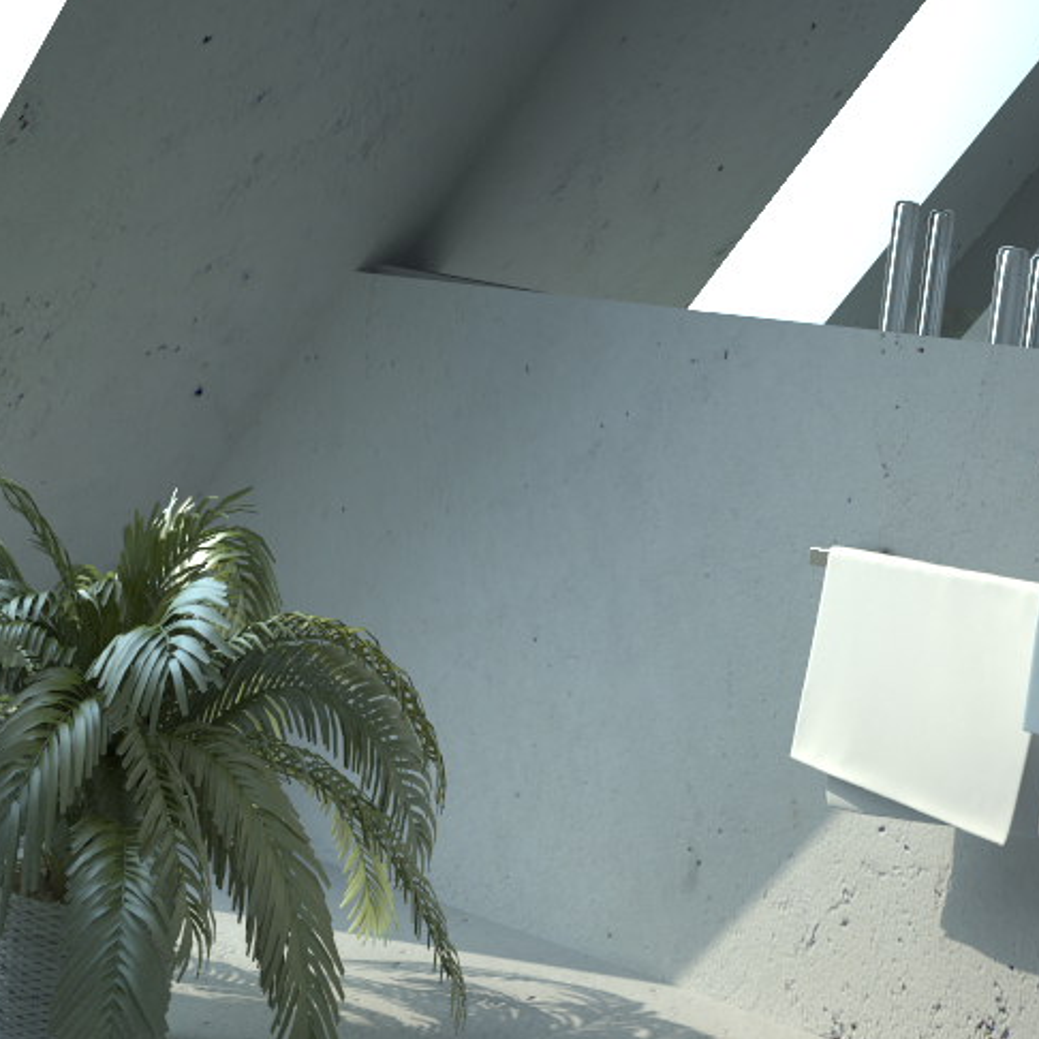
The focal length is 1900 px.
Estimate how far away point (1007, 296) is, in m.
3.126
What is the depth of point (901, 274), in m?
3.241
